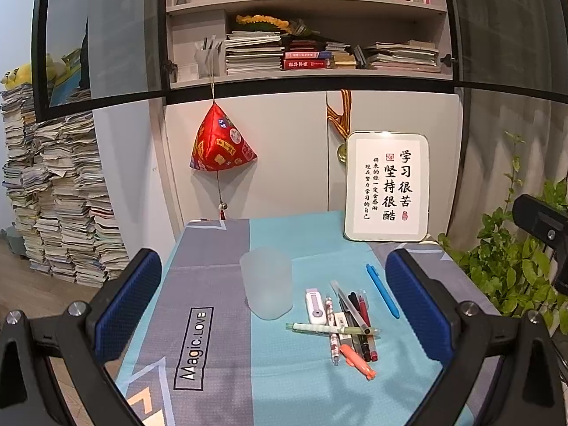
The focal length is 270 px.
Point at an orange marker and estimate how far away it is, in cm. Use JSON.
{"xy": [358, 360], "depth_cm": 27.2}
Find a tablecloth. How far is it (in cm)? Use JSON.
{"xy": [206, 379], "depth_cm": 26.3}
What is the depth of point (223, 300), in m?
0.416
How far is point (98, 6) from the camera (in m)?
0.610
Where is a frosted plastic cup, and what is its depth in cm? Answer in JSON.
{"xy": [266, 283], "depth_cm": 34.7}
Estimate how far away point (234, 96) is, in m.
0.813
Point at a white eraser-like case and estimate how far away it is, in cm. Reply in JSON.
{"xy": [315, 305], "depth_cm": 37.8}
